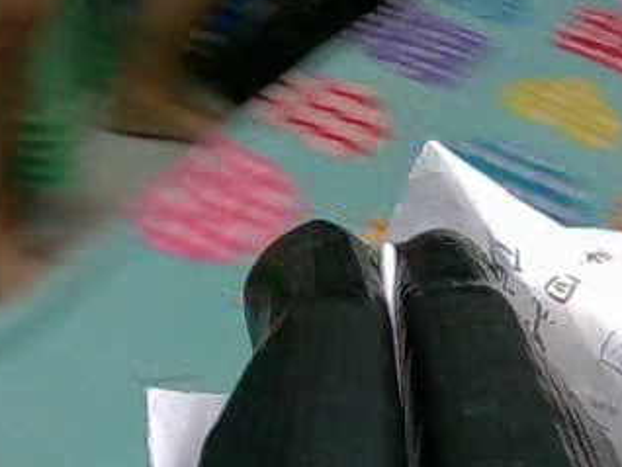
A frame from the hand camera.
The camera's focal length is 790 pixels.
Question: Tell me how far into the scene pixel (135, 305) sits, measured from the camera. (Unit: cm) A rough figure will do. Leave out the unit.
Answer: 49

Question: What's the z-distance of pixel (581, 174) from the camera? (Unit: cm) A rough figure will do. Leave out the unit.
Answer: 68

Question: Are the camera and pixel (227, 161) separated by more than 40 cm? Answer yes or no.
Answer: Yes.

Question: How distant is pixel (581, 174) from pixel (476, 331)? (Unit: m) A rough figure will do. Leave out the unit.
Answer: 0.65

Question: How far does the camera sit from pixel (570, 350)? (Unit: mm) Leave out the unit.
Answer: 88

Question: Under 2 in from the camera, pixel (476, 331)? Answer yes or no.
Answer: No.

